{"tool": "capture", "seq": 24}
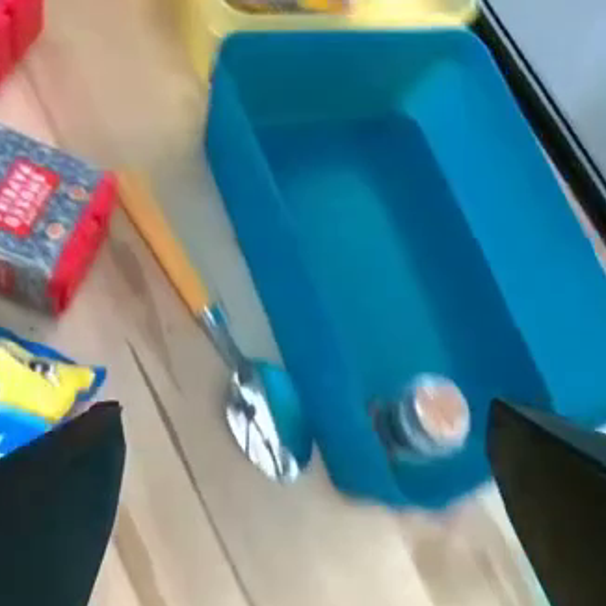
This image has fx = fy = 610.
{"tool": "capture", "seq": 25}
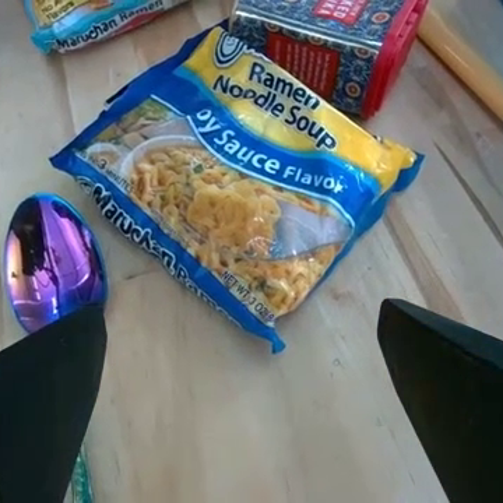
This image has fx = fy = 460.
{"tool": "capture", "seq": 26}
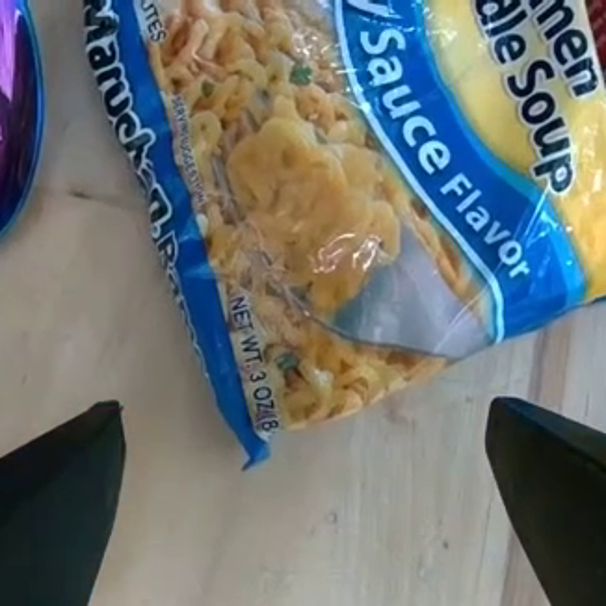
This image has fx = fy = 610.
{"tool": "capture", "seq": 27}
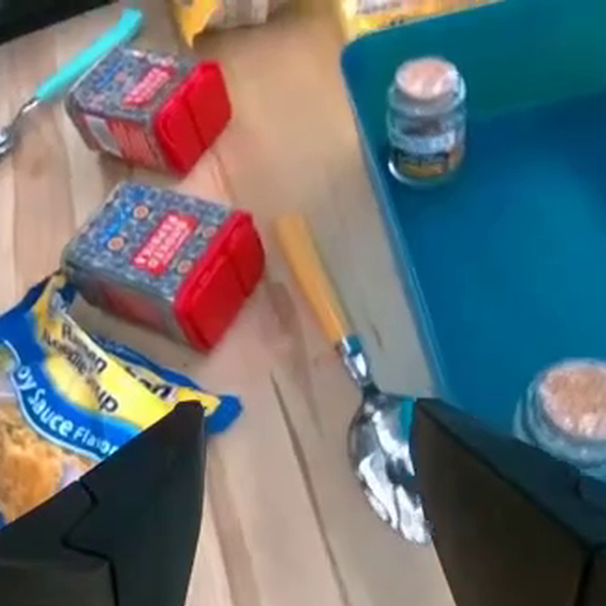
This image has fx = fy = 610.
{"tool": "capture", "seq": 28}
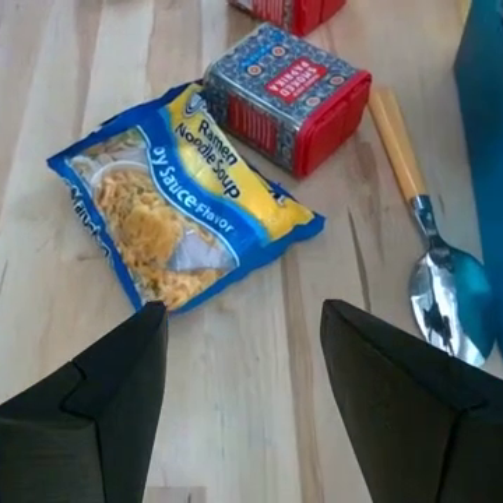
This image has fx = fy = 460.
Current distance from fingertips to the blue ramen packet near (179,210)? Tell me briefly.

It measures 5.7in.

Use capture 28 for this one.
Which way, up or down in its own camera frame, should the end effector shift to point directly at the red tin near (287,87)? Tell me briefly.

Up, toward the red tin near (287,87).

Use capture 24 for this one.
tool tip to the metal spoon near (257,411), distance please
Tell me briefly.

7.9in.

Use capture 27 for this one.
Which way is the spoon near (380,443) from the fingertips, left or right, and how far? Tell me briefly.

1.5in to the right, more or less.

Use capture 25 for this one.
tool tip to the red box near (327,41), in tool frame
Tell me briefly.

1.6in to the right, 2.8in up and 5.2in forward in the gripper frame.

